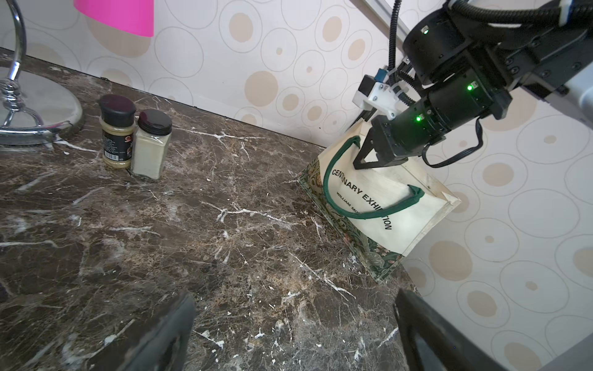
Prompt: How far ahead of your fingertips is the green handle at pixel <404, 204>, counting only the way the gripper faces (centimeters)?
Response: 24.8 centimeters.

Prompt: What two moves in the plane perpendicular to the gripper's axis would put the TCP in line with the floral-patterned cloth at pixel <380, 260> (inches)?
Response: 7.7 inches to the right / 10.5 inches down.

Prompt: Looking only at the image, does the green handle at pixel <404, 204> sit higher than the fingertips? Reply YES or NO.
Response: YES.

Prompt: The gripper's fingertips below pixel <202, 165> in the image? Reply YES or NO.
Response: YES.

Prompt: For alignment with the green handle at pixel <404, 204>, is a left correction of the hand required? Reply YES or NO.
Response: NO.

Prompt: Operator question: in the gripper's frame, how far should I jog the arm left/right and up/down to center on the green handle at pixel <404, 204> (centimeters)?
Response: 19.5 centimeters to the right / 10.4 centimeters down.

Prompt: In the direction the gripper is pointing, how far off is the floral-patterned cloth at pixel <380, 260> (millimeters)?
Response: 285 millimeters.

